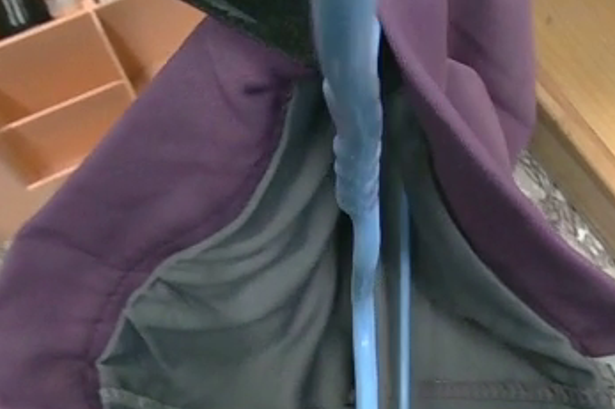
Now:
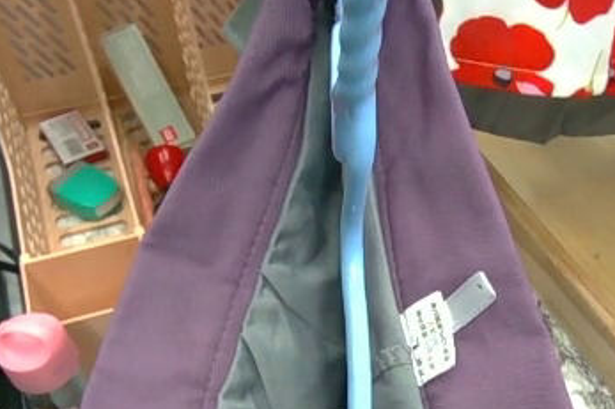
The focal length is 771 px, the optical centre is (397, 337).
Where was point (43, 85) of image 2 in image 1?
out of view
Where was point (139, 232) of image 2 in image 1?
out of view
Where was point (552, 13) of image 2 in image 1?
out of view
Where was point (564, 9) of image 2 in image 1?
out of view
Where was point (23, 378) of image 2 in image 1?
out of view
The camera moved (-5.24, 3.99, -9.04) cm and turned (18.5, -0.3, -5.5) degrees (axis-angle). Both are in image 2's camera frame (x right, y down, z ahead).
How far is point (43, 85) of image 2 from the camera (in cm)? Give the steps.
In image 1: out of view, so can't triangulate
Depth ≈ 70.5 cm
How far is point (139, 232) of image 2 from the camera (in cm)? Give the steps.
In image 1: out of view, so can't triangulate
Depth ≈ 54.5 cm
